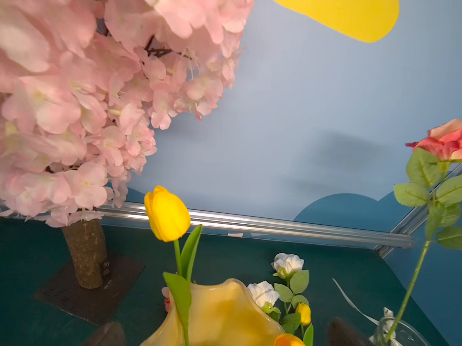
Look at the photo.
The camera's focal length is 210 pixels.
the yellow tulip at (168,215) lateral position vs fingertips	left 45 mm
gap fingertips the metal base plate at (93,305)	403 mm
up/down move to align with the yellow tulip at (168,215) (tool frame)	up 4 mm
remaining fingertip advance to the yellow tulip at (168,215)	80 mm
